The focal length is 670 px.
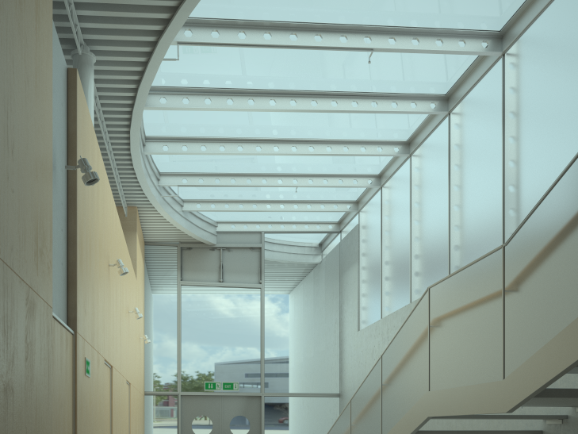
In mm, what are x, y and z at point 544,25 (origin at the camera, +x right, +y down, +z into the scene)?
(2821, -2007, 8332)

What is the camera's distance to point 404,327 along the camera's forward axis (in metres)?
7.16

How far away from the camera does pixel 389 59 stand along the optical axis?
32.0 ft

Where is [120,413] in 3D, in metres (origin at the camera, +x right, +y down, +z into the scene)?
(-2.31, 2.57, 8.87)

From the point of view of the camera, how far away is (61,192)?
534 cm

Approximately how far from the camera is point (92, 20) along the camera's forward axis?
7.60 m

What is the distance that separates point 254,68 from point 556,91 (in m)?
3.87

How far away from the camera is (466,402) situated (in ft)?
17.6

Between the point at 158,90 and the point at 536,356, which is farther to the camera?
the point at 158,90

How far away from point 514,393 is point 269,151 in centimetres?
803

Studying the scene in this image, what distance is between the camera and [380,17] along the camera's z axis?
8.80m

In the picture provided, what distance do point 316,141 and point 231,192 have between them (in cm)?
308

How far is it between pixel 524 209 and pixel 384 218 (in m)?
5.62

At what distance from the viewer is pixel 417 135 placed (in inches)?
480

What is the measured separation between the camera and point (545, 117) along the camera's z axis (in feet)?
26.2

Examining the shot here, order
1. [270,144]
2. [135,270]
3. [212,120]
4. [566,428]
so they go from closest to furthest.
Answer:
[566,428] → [212,120] → [270,144] → [135,270]

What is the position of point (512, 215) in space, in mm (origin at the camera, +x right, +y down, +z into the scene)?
(2697, -17, 8447)

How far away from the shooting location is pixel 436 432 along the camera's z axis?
22.2ft

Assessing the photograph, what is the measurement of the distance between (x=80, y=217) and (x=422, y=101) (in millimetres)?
6485

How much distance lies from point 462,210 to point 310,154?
3.20m

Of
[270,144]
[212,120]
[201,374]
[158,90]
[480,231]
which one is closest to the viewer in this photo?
[480,231]

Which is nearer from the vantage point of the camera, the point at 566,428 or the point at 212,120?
the point at 566,428

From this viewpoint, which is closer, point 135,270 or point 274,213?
point 135,270
